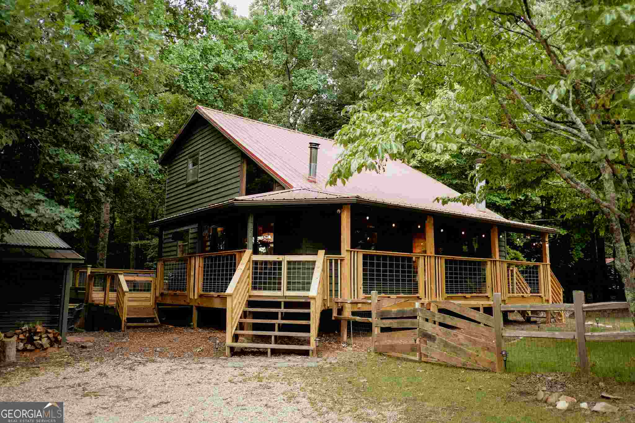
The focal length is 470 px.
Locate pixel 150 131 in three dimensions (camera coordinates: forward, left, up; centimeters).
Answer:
(2417, 851, 406)

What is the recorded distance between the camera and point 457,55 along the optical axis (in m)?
6.55

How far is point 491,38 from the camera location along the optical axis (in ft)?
23.7

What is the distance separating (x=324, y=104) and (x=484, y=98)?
85.2 ft

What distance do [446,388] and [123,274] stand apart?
11.7 m

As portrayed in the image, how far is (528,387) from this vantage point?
6.25m

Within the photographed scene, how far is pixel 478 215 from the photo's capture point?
14570 mm

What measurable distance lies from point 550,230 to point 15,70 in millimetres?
15961

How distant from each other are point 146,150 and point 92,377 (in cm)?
1645

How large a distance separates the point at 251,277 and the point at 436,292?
507 centimetres

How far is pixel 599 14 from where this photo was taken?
524 cm

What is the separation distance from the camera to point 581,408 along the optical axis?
5.25 meters

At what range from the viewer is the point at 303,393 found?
6234 mm

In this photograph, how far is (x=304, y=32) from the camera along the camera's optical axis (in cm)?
3397

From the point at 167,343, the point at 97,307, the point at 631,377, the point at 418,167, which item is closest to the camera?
the point at 631,377

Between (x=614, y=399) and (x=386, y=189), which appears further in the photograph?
(x=386, y=189)

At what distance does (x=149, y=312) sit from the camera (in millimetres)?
14398

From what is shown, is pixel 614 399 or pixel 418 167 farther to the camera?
pixel 418 167

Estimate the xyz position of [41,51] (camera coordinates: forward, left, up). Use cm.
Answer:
(730, 425, 246)

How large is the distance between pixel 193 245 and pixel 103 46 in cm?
986

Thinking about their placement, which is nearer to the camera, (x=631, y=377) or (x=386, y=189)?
(x=631, y=377)

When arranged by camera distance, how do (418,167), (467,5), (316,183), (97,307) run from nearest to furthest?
(467,5)
(316,183)
(97,307)
(418,167)

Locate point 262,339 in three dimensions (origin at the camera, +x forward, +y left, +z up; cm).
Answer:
(1095, 126, -295)
